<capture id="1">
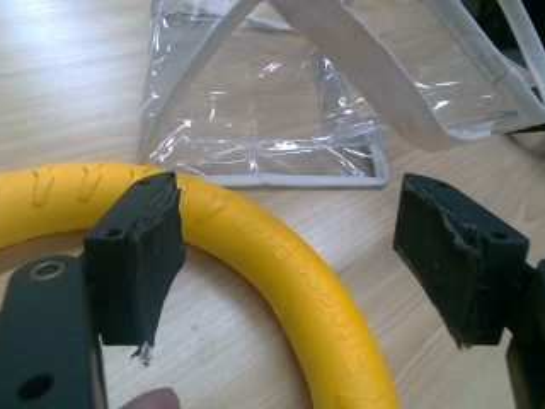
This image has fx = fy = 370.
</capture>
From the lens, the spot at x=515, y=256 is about 7.6 centimeters away.
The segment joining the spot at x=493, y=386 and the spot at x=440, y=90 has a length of 33.2 centimeters.
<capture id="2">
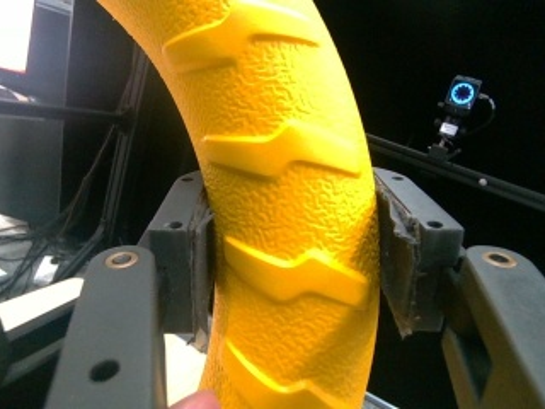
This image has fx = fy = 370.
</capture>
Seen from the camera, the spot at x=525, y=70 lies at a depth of 98.8 centimeters.
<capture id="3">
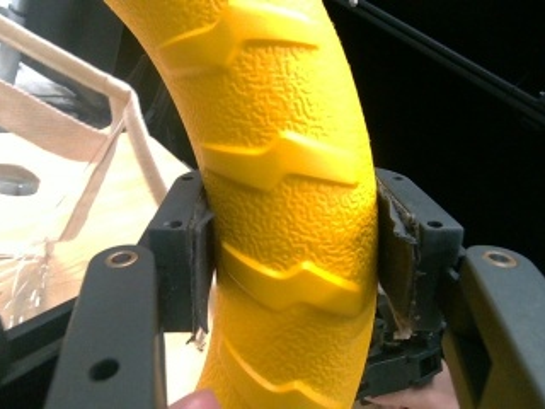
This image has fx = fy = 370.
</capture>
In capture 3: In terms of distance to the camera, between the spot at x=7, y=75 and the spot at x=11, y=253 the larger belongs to the spot at x=7, y=75.
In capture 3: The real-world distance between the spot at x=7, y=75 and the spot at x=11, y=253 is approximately 174.3 centimeters.
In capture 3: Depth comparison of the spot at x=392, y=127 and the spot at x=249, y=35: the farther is the spot at x=392, y=127.
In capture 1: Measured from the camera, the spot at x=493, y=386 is 23.3 centimeters away.
